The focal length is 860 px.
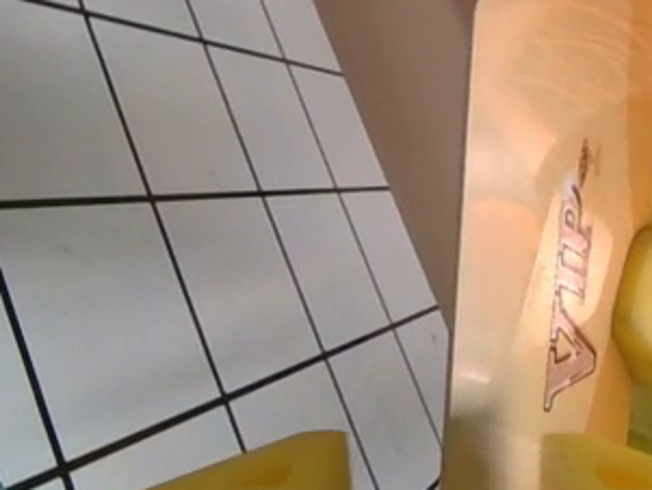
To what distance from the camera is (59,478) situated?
0.32 m

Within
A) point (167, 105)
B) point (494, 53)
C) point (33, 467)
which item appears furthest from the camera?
point (167, 105)

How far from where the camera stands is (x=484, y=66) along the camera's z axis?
8.4cm

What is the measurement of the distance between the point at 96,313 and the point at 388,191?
349 mm

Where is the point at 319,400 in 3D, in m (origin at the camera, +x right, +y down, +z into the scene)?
(-0.002, 0.082, 0.474)

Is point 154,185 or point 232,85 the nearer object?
point 154,185

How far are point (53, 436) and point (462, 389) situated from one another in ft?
0.85

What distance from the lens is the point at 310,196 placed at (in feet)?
1.84

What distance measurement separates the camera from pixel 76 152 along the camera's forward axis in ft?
1.27

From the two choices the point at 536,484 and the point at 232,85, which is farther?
the point at 232,85

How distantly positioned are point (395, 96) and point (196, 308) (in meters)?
0.38

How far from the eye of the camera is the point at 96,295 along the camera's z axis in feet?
1.20

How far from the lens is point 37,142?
36.9 centimetres

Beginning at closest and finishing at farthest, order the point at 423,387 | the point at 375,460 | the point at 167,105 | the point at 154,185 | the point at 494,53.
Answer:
the point at 494,53 → the point at 154,185 → the point at 167,105 → the point at 375,460 → the point at 423,387

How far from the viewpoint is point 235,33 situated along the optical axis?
55.8cm

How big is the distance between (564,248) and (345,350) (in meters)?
0.42

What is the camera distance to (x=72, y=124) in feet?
1.28

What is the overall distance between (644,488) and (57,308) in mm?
298

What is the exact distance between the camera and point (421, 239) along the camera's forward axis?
0.69 metres

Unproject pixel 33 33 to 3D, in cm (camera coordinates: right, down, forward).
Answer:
(-13.0, -9.5, 39.4)

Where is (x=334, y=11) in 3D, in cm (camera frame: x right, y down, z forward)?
(0.8, -20.8, 75.6)

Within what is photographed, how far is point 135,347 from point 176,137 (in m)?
0.13

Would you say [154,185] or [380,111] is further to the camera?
[380,111]
